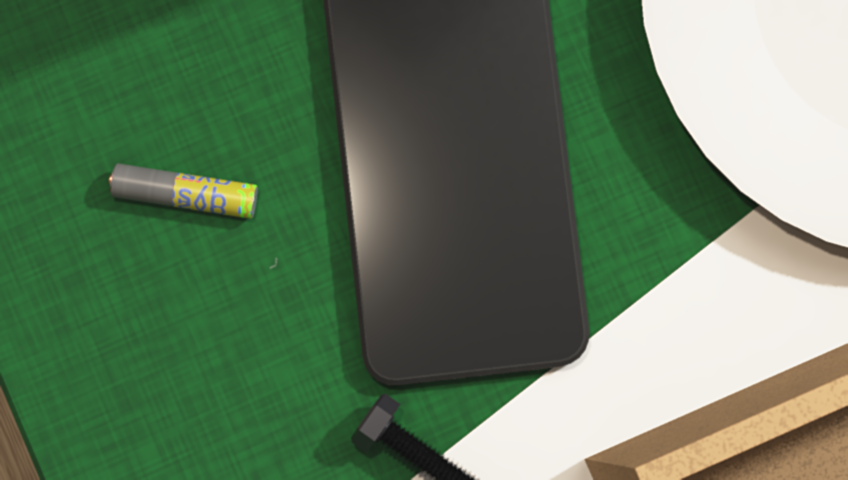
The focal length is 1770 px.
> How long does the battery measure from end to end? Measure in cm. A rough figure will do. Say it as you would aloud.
Five centimetres
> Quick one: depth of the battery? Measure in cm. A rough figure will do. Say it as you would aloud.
Fifty-four centimetres
